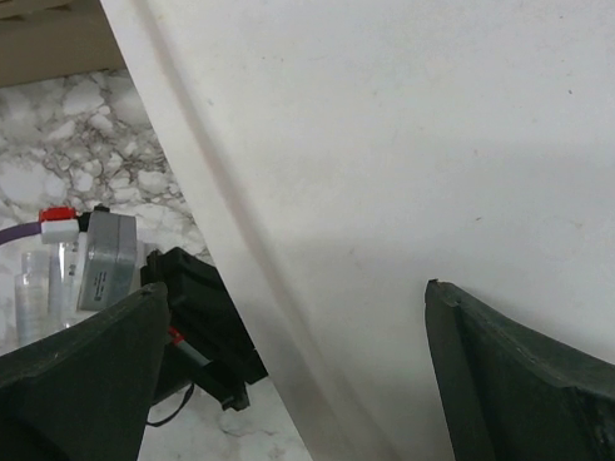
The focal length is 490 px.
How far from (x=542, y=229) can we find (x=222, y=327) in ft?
0.723

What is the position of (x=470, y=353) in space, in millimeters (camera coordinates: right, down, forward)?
(36, 28, 109)

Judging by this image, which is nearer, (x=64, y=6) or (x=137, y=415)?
(x=137, y=415)

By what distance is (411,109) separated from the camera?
0.160 meters

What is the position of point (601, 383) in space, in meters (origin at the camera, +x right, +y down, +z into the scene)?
(0.044, 0.023, 0.071)

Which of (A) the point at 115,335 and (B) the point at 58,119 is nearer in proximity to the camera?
(A) the point at 115,335

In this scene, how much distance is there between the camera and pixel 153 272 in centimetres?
31.2

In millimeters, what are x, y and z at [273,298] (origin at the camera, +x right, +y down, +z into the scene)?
(-11, 23, 168)

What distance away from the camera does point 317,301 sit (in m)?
0.167

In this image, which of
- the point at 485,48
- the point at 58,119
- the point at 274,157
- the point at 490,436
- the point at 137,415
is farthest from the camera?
the point at 58,119

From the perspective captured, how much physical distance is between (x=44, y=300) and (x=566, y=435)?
25.0 centimetres

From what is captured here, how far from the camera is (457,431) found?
121 millimetres

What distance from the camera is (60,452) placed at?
8.8 centimetres

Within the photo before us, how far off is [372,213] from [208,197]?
0.060 meters

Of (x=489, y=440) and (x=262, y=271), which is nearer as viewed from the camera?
(x=489, y=440)

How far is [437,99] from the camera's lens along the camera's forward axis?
15.7 centimetres

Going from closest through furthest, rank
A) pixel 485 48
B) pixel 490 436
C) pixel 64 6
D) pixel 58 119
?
pixel 490 436 < pixel 485 48 < pixel 64 6 < pixel 58 119

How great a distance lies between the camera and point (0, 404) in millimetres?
72

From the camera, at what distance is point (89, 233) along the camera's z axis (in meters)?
0.249

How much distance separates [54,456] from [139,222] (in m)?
0.439

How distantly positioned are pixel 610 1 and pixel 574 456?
0.132 m

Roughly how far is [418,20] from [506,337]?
0.112m

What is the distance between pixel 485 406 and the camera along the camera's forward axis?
0.100 metres
